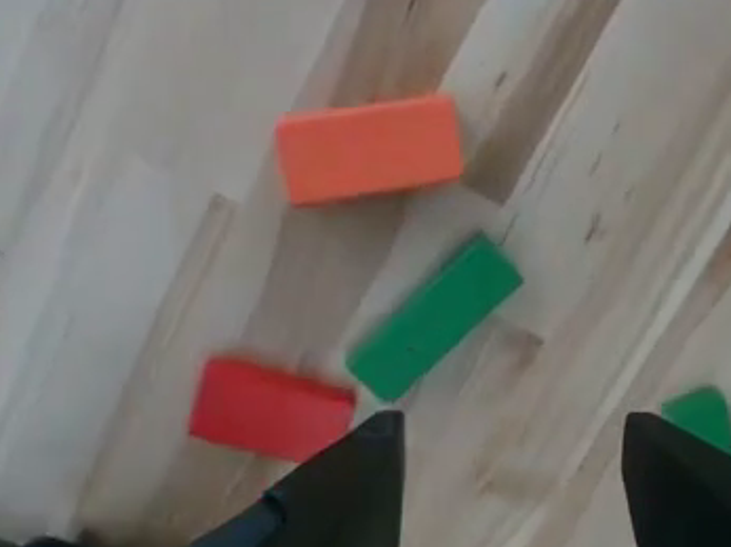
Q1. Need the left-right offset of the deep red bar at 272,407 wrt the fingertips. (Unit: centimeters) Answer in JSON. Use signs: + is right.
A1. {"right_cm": -8.7}

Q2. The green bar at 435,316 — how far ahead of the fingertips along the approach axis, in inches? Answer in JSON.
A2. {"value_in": 6.2}

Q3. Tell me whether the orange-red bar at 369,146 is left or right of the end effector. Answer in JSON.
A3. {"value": "left"}

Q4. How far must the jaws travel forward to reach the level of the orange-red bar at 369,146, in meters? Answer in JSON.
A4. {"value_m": 0.144}

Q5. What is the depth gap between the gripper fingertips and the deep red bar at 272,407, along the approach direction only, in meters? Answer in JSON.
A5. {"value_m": 0.148}

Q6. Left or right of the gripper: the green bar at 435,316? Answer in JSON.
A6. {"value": "left"}

